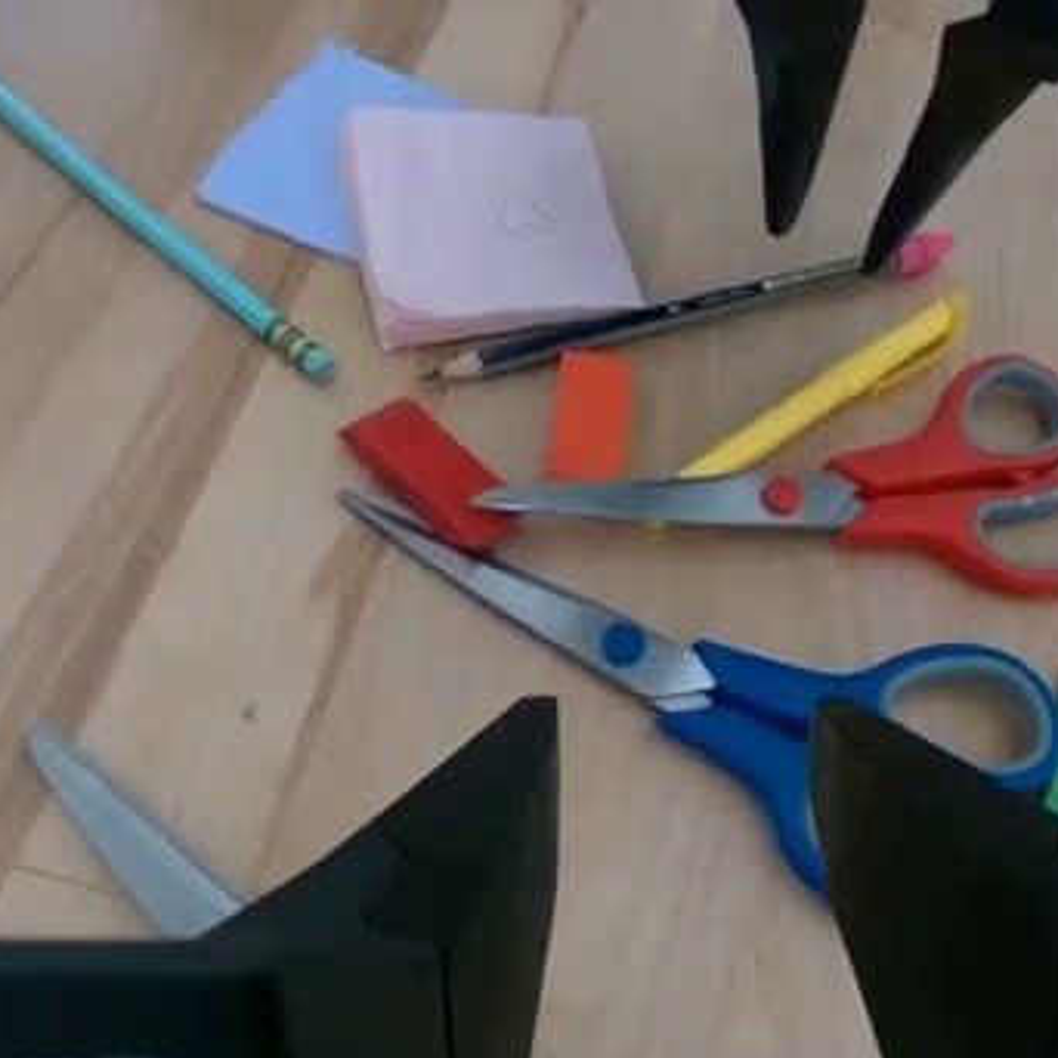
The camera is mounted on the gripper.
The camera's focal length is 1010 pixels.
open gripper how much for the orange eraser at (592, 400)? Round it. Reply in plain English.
The orange eraser at (592, 400): about 2 centimetres.
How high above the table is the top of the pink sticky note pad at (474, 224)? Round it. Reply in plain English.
It reaches 2 centimetres.
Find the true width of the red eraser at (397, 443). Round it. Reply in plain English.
2 centimetres or so.
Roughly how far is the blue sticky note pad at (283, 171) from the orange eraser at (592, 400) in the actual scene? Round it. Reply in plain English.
Best guess: 12 centimetres.
